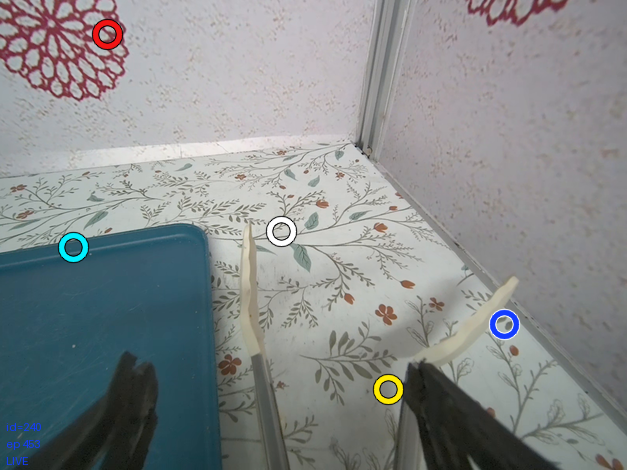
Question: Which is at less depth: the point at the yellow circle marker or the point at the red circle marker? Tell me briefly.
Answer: Going with the point at the yellow circle marker.

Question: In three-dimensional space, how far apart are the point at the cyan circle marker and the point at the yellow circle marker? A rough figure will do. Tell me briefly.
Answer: Around 303 millimeters.

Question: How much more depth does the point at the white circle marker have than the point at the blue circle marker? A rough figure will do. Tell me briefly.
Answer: Roughly 63 millimeters.

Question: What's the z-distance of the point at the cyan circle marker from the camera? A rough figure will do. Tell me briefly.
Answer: About 237 millimeters.

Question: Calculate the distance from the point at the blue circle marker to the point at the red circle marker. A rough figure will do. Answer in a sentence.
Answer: That's roughly 544 millimeters.

